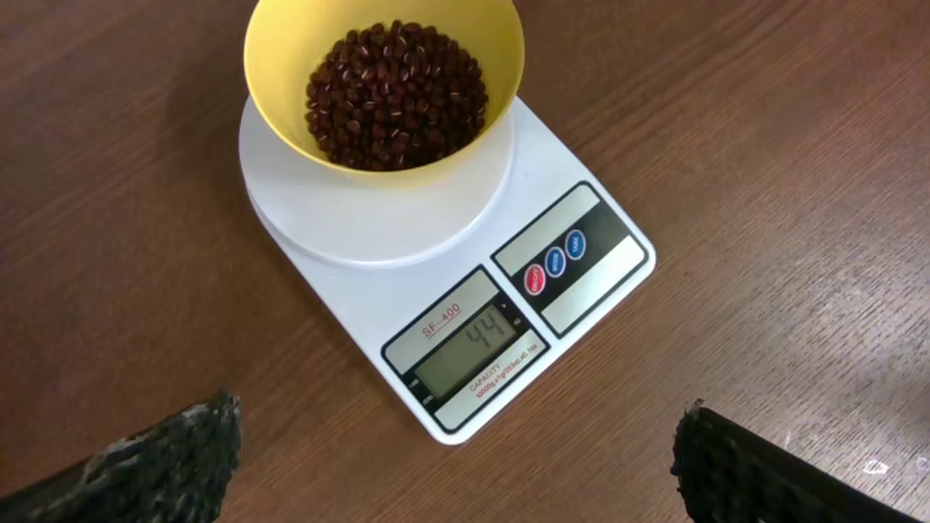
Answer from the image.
I'm trying to aim at the pale-yellow bowl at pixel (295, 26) — tell me the sideways and up/down shift. Tell me briefly. Answer: Go 7.9 cm to the left and 7.5 cm up.
Tell me the sideways distance I'd have to cover to line up with the display. Tell me briefly. Answer: 0.6 cm to the right, roughly.
teleop check: sideways distance from claw to the white scale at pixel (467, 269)? Tell me briefly. Answer: My estimate is 0.1 cm to the right.
how far away is the pale-yellow bowl from the camera in this shot
Tell me briefly. Answer: Roughly 22.0 cm from the viewpoint.
